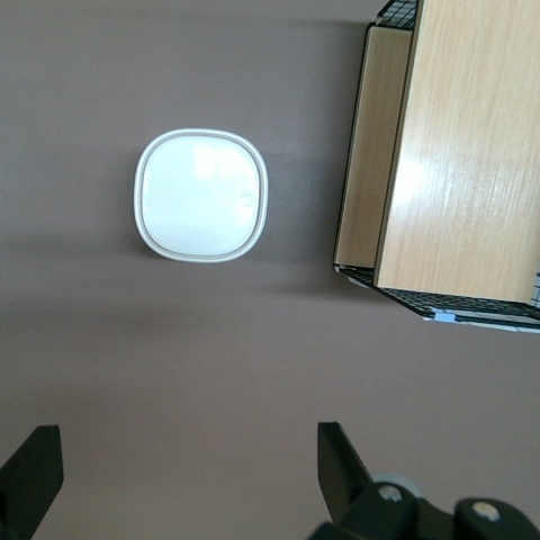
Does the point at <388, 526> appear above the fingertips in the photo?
no
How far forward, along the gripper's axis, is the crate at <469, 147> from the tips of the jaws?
10.3 inches
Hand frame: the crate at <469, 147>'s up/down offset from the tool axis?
5.3 inches up
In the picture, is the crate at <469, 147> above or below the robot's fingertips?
above
